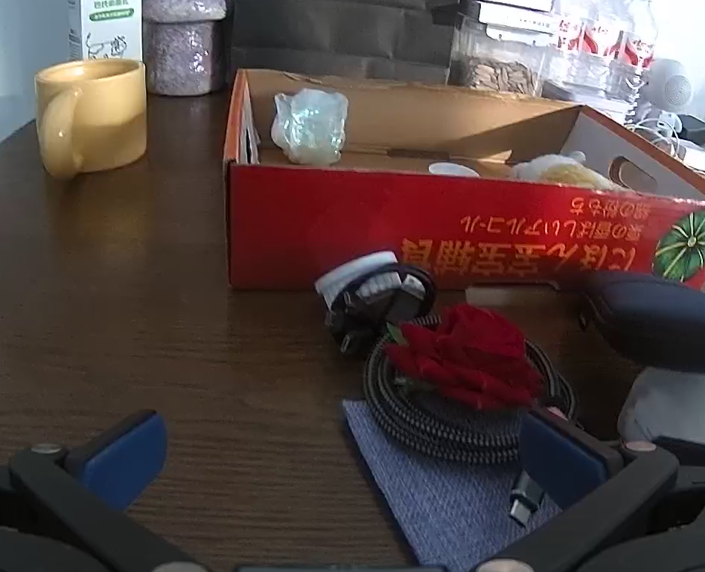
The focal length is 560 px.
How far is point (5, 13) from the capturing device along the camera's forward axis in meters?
0.622

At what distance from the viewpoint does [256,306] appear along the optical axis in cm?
27.9

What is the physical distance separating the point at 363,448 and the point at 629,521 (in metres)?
0.137

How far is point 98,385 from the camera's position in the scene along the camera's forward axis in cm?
21.9

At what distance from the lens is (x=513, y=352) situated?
204 millimetres

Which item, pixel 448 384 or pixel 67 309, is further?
pixel 67 309

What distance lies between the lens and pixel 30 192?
1.208 feet

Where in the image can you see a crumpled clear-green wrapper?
(311, 126)

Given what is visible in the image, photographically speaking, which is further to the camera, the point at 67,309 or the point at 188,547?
the point at 67,309

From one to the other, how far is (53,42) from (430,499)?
77.9 centimetres

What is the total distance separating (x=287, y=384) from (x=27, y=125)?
46.0cm

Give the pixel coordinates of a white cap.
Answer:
[448, 169]

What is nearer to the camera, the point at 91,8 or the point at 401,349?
the point at 401,349

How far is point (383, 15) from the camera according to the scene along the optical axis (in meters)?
0.581

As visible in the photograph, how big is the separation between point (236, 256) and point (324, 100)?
0.660 ft

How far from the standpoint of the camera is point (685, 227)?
1.012ft

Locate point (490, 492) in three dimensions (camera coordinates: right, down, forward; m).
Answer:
(0.050, 0.075, 0.189)

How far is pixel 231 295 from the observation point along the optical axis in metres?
0.286

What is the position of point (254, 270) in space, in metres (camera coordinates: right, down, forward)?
(-0.050, -0.008, 0.280)

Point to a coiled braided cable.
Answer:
(444, 420)
